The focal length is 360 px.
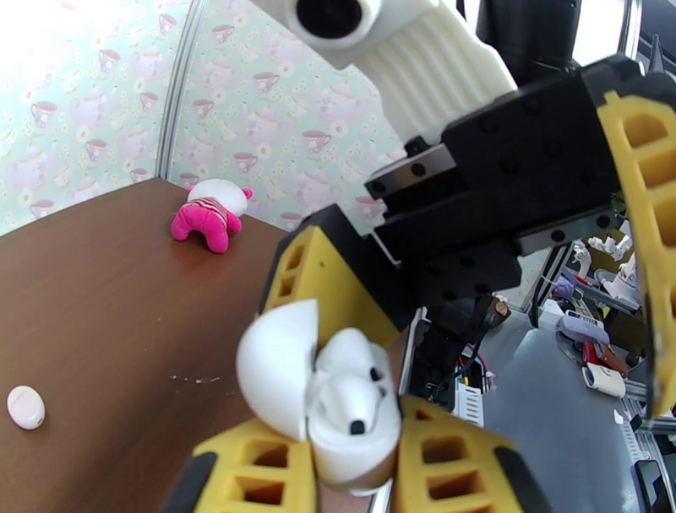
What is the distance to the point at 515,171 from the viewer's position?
0.337 feet

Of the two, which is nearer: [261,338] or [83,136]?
[261,338]

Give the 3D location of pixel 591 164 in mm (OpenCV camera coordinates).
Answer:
(75, -24, 88)

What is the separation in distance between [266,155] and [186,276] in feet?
1.323

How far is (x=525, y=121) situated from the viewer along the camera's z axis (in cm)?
9.1

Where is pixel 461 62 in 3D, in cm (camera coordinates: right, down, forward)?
(3.8, -5.9, 10.2)

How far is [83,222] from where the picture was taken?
530mm

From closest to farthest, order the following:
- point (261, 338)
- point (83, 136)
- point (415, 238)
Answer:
1. point (261, 338)
2. point (415, 238)
3. point (83, 136)

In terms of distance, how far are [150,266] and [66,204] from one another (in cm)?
33.1

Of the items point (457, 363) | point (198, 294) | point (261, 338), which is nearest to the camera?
point (261, 338)

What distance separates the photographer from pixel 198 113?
0.833 m

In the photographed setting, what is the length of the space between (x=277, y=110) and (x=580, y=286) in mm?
1000

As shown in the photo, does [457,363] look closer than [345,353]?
No

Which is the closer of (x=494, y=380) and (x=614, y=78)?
(x=614, y=78)

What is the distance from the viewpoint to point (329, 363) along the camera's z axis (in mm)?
75

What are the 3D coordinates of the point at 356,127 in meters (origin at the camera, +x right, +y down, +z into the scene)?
(0.018, -0.246, 0.749)

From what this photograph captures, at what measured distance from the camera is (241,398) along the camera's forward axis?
349mm

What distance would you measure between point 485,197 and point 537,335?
26.93 inches

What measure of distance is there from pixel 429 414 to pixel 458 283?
7.3cm

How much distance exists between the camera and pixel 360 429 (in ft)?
0.209

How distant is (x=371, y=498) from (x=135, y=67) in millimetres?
925

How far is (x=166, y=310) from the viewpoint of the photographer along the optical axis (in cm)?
43.0

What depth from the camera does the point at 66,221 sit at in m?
0.511
